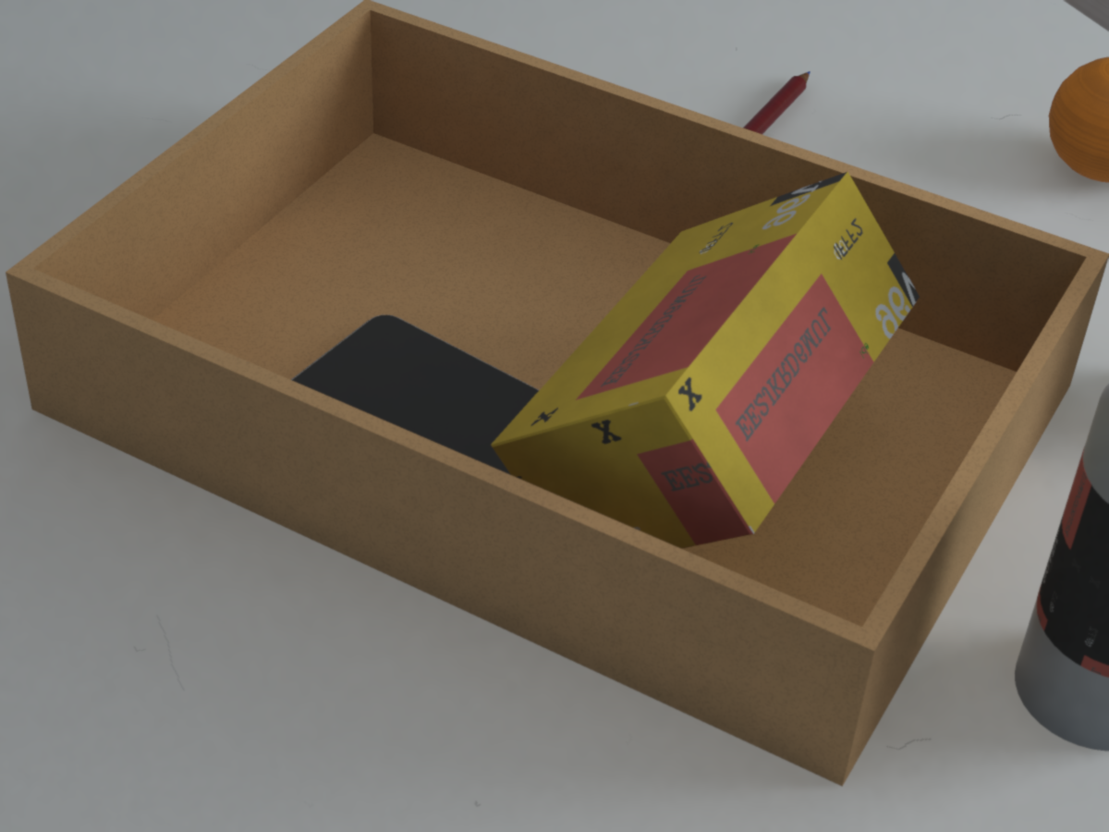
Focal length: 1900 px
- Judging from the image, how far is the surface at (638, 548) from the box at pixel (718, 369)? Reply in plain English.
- I get 7.5 centimetres.
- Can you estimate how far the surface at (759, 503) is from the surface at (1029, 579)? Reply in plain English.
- About 14.2 centimetres, straight-line.
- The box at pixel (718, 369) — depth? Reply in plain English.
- About 69.5 centimetres from the camera.
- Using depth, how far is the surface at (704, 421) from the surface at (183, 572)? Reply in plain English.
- Just about 22.1 centimetres.
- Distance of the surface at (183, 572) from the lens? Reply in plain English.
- Estimated at 75.3 centimetres.
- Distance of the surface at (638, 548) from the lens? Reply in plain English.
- Approximately 66.9 centimetres.
